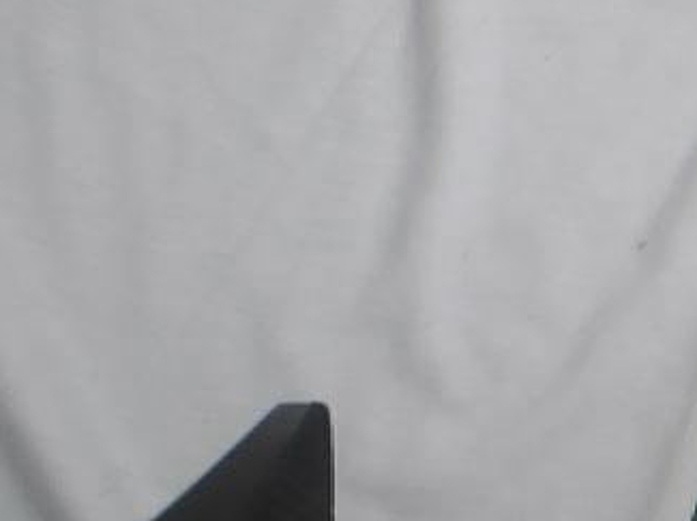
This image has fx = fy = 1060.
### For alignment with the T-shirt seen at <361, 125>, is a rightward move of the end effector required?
Nope

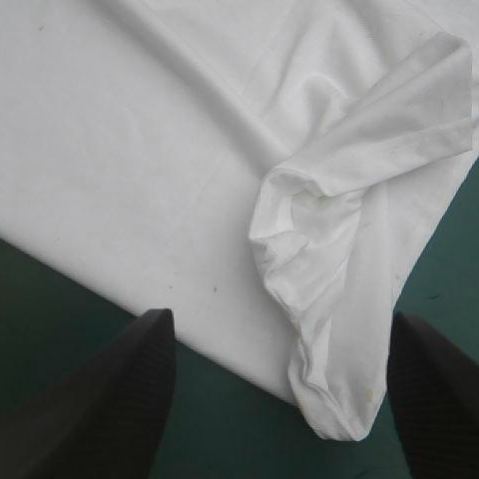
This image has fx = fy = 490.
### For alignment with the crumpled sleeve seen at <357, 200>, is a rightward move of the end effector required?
Yep

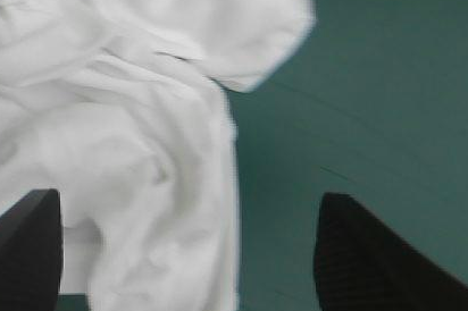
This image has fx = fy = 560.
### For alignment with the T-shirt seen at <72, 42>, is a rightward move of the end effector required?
Nope

